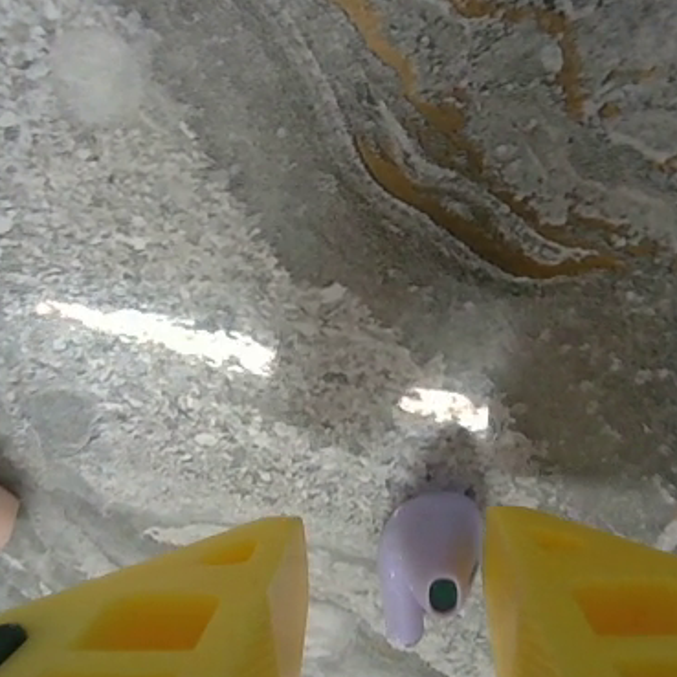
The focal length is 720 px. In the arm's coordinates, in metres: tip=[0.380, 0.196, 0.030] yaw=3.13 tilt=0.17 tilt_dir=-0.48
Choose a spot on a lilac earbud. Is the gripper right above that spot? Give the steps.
Lilac earbud: at (430, 542)
Where the gripper would land: (399, 517)
Gap right in the image ≈ 0.005 m
Gap up in the image ≈ -0.002 m
Image right, in the arm's axes = (cos(yaw), sin(yaw)) = (cos(3.13), sin(3.13)) = (-1.000, 0.012)
Image up, in the arm's axes = (-sin(yaw), cos(yaw)) = (-0.012, -1.000)
Move = gap right * image right + gap up * image up = 0.005 * (-1.000, 0.012) + (-0.002) * (-0.012, -1.000) = (-0.005, 0.002) m
Target = tip + move = (0.380, 0.196) + (-0.005, 0.002) = (0.375, 0.198) m
Distance to move = sqrt((-0.005)^2 + 0.002^2) = 0.005 m
Lined up (within 0.02 m)? 0.005 < 0.02, so yes
